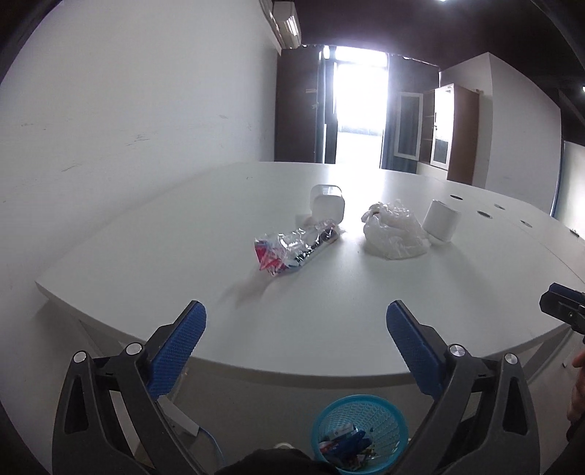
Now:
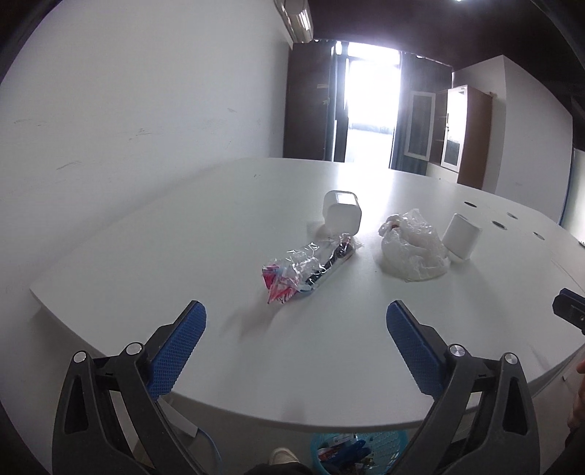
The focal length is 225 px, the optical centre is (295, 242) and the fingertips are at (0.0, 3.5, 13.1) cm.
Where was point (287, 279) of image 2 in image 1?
[277, 251]
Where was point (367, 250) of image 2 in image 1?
[351, 235]
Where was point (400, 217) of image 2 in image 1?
[381, 205]
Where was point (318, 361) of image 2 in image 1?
[306, 323]
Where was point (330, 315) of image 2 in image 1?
[316, 287]
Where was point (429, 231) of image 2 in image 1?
[407, 214]
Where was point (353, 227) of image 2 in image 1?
[337, 215]
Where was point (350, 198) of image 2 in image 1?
[335, 191]
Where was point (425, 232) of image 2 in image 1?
[403, 216]
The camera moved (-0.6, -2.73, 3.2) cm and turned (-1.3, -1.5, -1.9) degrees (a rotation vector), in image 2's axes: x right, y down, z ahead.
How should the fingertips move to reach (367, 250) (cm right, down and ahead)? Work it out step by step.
Same point in image 1: (351, 235)
Lens distortion: small
With the camera's turn undone = (351, 235) rotated by (1.3, 1.5, 1.9) degrees = (358, 232)
Disparity in y = 232 - 250 = -18 px
Pixels from centre = 232 - 242 = -10 px
Depth = (focal length * move down - pixels from centre * move ahead) / disparity = (225 * (-2.73) - (-10) * 3.2) / (-18) = (-614.25 - (-32)) / (-18) = -582.25 / (-18) = 32.3 cm
Right of the camera ≈ 10.8 cm
Down from the camera ≈ 1.3 cm
From the fingertips = (right, down, depth) - fingertips = (10.8, 1.3, 32.3) - (0.0, 3.5, 13.1) = (10.8, -2.2, 19.2) cm
Between the fingers? no
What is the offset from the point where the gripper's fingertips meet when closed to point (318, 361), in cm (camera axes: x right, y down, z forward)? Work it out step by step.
Same point in image 1: (306, 323)
Lens distortion: too large to triangulate
Estimated depth ≈ 16.0 cm
Right of the camera ≈ 1.8 cm
Down from the camera ≈ 9.4 cm
From the fingertips = (right, down, depth) - fingertips = (1.8, 9.4, 16.0) - (0.0, 3.5, 13.1) = (1.8, 5.9, 2.9) cm
Between the fingers? no
